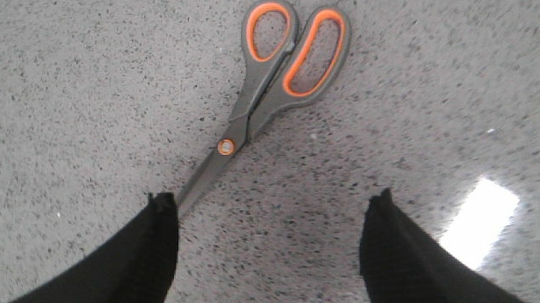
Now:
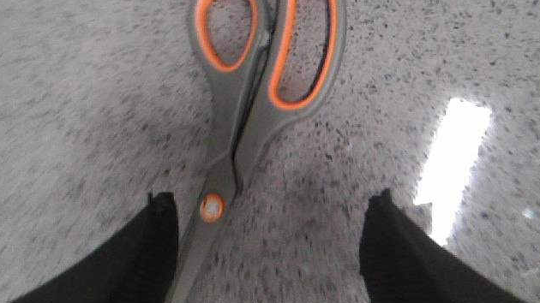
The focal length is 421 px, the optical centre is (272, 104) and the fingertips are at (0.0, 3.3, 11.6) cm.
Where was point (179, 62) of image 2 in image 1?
[229, 49]
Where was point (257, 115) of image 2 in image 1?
[271, 94]
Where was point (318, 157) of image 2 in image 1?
[306, 134]
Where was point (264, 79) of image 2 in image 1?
[282, 73]
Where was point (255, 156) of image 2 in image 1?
[263, 120]
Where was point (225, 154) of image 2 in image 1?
[244, 114]
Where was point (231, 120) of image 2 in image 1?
[253, 93]
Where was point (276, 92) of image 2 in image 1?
[288, 84]
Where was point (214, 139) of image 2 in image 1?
[239, 103]
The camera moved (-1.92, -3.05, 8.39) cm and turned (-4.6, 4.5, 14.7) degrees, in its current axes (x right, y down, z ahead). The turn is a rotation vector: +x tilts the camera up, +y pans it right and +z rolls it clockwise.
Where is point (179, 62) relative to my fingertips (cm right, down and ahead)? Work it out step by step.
Same point in image 1: (229, 49)
Lens distortion: small
With the camera's turn undone = (229, 49) rotated by (4.6, -4.5, -14.7) degrees = (177, 31)
Parallax in y = 31 − 62 = -31 px
Pixels from centre = 31 − 104 = -73 px
Depth = (focal length × move down − pixels from centre × move ahead) / parallax = (421 × (-3.05) − (-73) × 8.39) / (-31) = (-1284.05 − (-612.47)) / (-31) = -671.58 / (-31) = 21.7 cm
Right of the camera = (x − centre x) × depth / focal length = (179 − 272) × 21.7 / 421 = -4.8 cm
Down from the camera = (y − centre y) × depth / focal length = (62 − 104) × 21.7 / 421 = -2.2 cm
From the fingertips = (right, down, depth) − fingertips = (-4.8, -2.2, 21.7) − (0.0, 3.3, 11.6) = (-4.8, -5.5, 10.1) cm
Between the fingers? no
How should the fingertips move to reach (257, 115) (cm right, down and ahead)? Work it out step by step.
Same point in image 1: (271, 94)
Lens distortion: small
With the camera's turn undone = (271, 94) rotated by (4.6, -4.5, -14.7) degrees = (231, 65)
Parallax in y = 65 − 115 = -50 px
Pixels from centre = 65 − 104 = -39 px
Depth = (focal length × move down − pixels from centre × move ahead) / parallax = (421 × (-3.05) − (-39) × 8.39) / (-50) = (-1284.05 − (-327.21)) / (-50) = -956.84 / (-50) = 19.1 cm
Right of the camera = (x − centre x) × depth / focal length = (257 − 272) × 19.1 / 421 = -0.7 cm
Down from the camera = (y − centre y) × depth / focal length = (115 − 104) × 19.1 / 421 = 0.5 cm
From the fingertips = (right, down, depth) − fingertips = (-0.7, 0.5, 19.1) − (0.0, 3.3, 11.6) = (-0.7, -2.8, 7.5) cm
Between the fingers? no
